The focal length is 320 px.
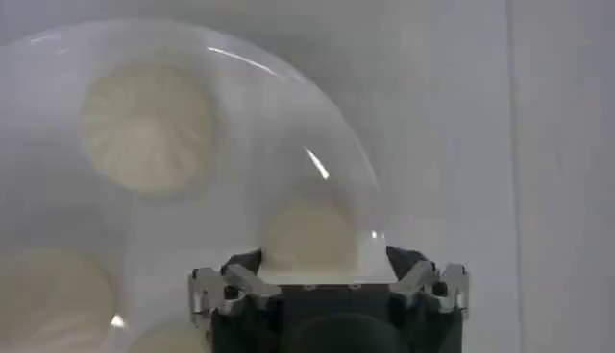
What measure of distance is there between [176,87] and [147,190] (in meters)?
0.071

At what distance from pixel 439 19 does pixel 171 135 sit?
0.267 m

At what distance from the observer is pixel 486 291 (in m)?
0.329

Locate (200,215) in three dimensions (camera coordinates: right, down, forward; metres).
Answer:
(-0.078, 0.023, 0.223)

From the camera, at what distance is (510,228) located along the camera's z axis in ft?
1.121

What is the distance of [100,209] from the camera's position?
20.1 cm

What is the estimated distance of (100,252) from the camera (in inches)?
7.89

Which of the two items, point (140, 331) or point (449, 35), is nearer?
point (140, 331)

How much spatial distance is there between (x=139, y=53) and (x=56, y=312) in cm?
16.9

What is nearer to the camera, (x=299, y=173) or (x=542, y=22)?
(x=299, y=173)

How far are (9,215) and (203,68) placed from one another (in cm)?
14.5

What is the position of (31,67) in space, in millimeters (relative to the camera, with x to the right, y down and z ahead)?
(-162, -66, 182)

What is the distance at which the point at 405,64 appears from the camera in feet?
0.949

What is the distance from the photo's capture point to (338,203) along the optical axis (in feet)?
0.844

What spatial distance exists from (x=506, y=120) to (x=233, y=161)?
11.44 inches

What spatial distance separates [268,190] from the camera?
0.240 m

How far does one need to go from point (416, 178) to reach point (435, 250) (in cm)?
7.3

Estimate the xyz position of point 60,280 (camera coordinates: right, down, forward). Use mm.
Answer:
(-154, 60, 193)

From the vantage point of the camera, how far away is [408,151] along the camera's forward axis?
292 millimetres

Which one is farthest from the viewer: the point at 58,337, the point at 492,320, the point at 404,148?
the point at 492,320

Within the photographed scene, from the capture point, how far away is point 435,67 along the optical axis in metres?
0.302

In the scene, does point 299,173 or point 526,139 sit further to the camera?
point 526,139

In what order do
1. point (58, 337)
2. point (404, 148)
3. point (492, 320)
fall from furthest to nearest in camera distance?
point (492, 320), point (404, 148), point (58, 337)
